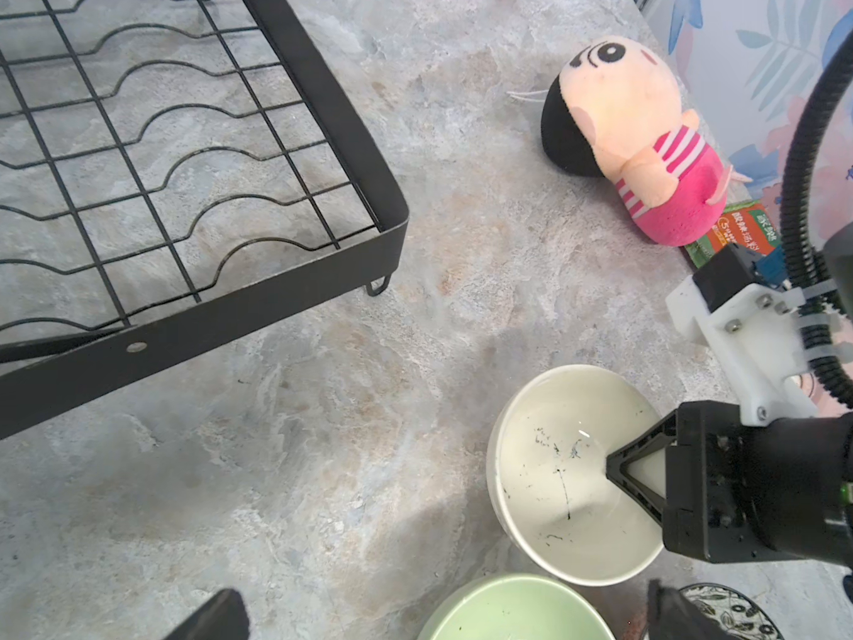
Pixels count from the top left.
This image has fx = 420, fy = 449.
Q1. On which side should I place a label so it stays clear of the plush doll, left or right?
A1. left

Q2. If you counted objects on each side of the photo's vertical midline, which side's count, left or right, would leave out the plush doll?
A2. left

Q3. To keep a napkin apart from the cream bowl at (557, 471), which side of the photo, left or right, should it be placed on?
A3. left

